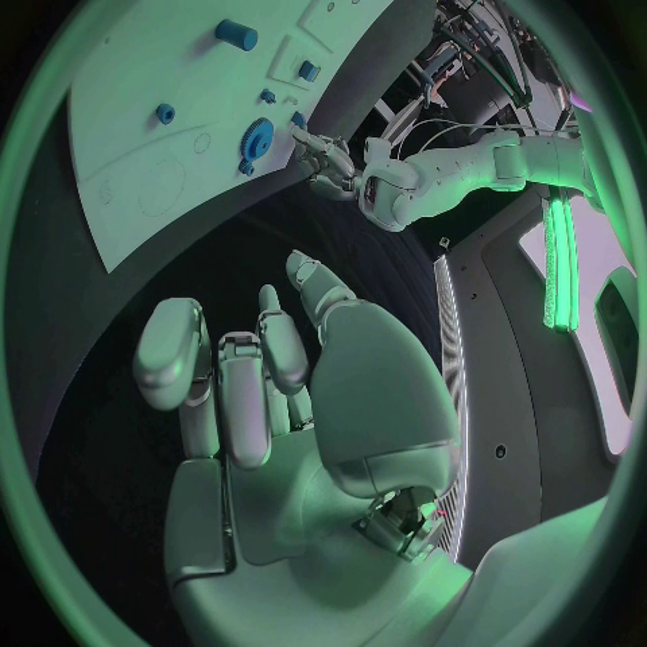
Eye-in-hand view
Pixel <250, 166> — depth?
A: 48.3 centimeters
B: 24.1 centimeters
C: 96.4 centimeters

B

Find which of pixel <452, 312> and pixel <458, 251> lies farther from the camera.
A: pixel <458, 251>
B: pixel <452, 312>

A

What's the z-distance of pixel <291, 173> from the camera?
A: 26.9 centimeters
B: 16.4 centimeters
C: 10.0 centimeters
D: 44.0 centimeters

D

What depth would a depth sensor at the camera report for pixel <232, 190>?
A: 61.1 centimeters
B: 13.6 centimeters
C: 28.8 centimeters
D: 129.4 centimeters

C

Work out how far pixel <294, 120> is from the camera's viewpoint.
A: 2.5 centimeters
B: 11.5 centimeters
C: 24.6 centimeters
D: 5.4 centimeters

C

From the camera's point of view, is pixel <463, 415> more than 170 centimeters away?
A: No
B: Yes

A

